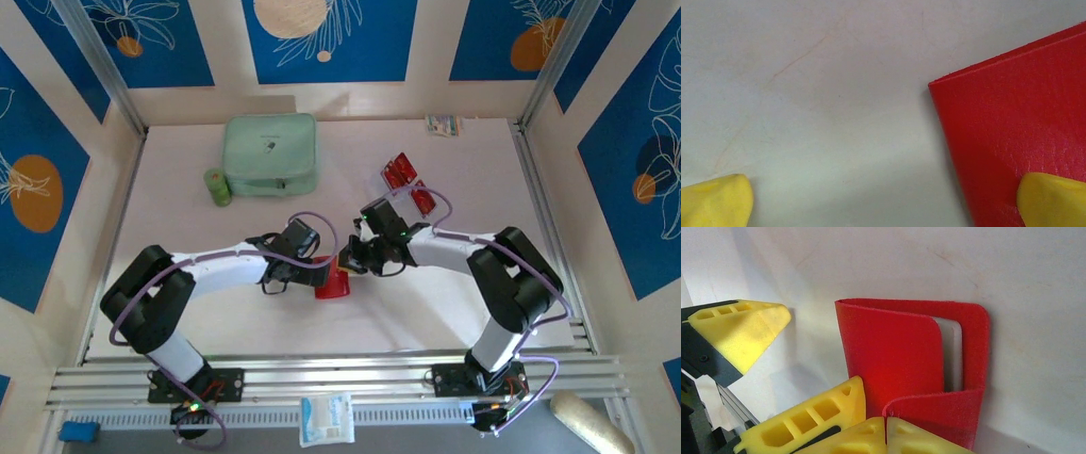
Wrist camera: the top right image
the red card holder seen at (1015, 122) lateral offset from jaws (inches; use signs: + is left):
-2
